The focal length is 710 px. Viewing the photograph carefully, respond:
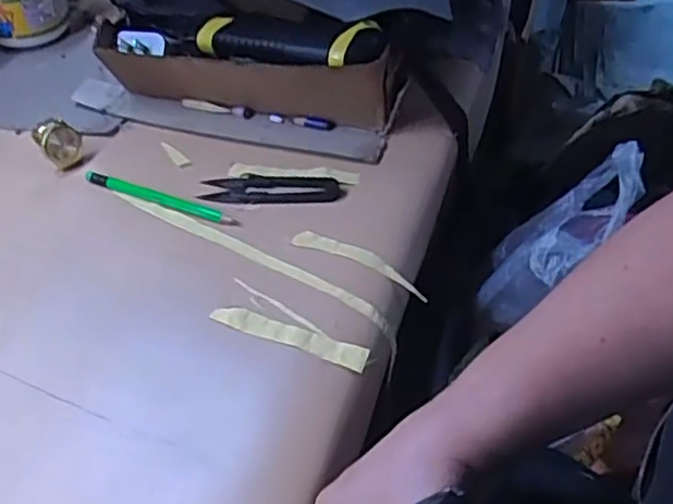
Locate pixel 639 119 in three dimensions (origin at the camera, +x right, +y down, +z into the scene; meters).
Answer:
(0.217, -0.095, 0.507)

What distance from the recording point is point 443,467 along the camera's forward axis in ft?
0.953

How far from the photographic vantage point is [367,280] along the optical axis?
441mm

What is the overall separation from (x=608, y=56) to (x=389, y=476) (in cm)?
76.9

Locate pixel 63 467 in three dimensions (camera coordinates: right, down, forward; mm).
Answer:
(-142, 112, 370)

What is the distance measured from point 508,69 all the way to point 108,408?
0.689m

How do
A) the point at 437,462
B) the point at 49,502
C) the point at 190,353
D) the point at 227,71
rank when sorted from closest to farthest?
the point at 437,462
the point at 49,502
the point at 190,353
the point at 227,71

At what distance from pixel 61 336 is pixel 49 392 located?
3.7cm

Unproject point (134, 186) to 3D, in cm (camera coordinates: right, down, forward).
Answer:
(-14.1, -4.6, 49.8)

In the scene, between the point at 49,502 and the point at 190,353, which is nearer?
the point at 49,502

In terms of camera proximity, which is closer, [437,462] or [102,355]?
[437,462]

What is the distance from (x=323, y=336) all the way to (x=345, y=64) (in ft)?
0.629

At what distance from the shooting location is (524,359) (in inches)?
12.11

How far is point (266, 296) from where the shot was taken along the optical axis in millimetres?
432

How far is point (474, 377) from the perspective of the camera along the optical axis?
1.023 ft

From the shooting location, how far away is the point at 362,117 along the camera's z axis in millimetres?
524

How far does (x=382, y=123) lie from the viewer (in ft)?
1.708

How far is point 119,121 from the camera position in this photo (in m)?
0.548

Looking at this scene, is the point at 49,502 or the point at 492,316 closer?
the point at 49,502

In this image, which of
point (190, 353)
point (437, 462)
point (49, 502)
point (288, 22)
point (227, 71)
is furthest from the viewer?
point (288, 22)

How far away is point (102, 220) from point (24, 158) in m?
0.094

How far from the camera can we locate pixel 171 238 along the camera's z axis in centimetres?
47.4

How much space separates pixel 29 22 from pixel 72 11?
67 millimetres
